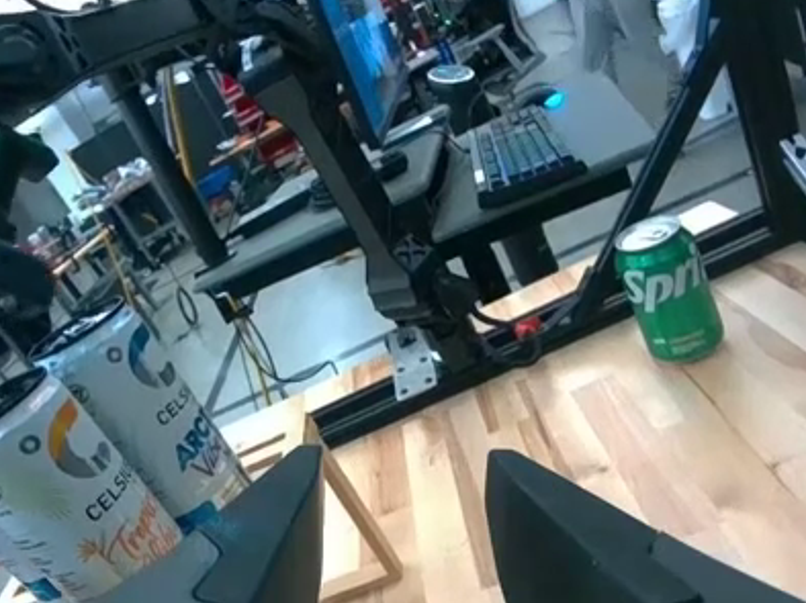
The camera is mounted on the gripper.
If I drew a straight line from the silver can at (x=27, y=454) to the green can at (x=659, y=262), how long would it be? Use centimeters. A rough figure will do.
Straight-line distance, the silver can at (x=27, y=454) to the green can at (x=659, y=262): 50 centimeters.
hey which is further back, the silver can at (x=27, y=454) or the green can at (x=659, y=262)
Measured from the camera, the farther of the silver can at (x=27, y=454) and the green can at (x=659, y=262) is the green can.
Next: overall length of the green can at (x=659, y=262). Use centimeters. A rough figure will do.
At full length, the green can at (x=659, y=262) measures close to 13 centimeters.
